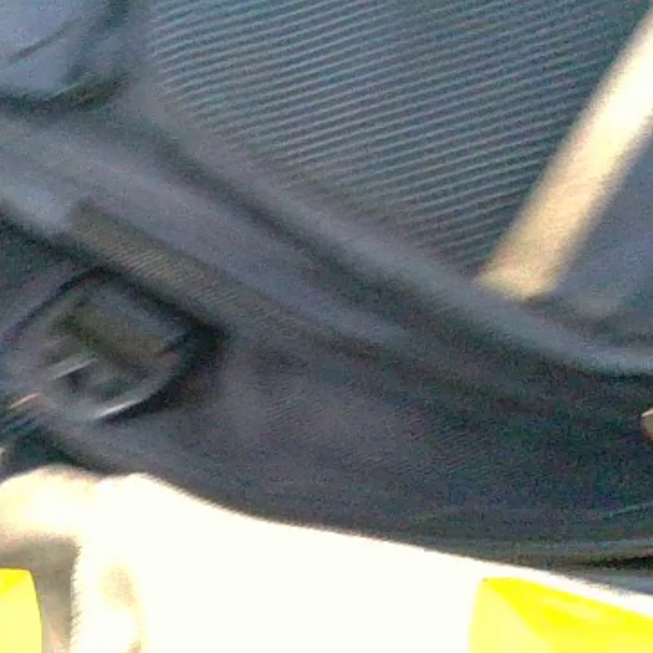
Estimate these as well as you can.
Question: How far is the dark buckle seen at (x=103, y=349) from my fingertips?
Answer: about 8.7 centimeters

